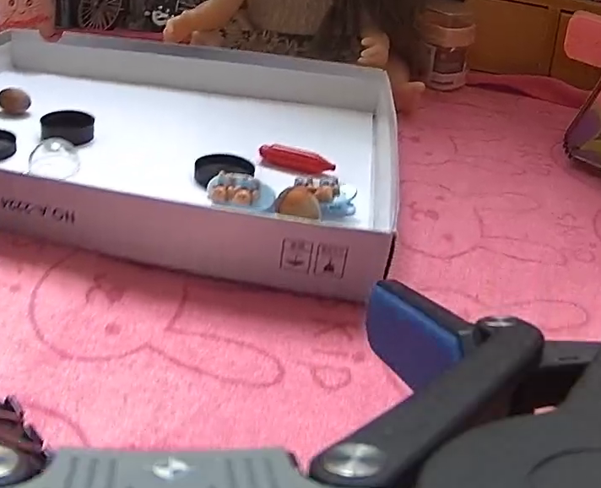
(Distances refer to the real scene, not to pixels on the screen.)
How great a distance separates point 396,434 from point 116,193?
0.207m

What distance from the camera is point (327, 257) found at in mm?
257

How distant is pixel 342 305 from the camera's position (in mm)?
269

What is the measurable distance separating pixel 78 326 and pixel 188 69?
27.5 cm

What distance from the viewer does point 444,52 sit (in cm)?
51.2

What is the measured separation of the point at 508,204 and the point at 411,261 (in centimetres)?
9.7

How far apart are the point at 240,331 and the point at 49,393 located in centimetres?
7.8

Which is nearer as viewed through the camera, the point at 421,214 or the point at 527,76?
the point at 421,214

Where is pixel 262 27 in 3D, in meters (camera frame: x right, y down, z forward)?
(-0.029, -0.182, 0.509)

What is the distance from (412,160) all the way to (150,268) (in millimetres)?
200

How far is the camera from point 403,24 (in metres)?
0.480

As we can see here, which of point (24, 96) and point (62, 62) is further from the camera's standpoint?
point (62, 62)

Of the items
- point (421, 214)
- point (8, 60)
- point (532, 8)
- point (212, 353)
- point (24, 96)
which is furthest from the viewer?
point (532, 8)

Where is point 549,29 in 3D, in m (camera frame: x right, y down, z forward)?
(0.243, -0.188, 0.540)

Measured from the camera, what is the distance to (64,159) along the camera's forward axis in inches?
13.01

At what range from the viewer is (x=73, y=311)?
0.782 feet

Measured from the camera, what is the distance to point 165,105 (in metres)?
0.426

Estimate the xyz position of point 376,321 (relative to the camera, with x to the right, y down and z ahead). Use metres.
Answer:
(0.017, 0.017, 0.138)

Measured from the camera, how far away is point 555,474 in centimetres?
5.9

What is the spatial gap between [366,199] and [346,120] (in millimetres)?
109

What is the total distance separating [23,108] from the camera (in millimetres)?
378

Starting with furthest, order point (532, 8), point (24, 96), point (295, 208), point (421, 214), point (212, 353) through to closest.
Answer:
point (532, 8)
point (24, 96)
point (421, 214)
point (295, 208)
point (212, 353)

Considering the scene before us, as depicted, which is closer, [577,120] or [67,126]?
[67,126]
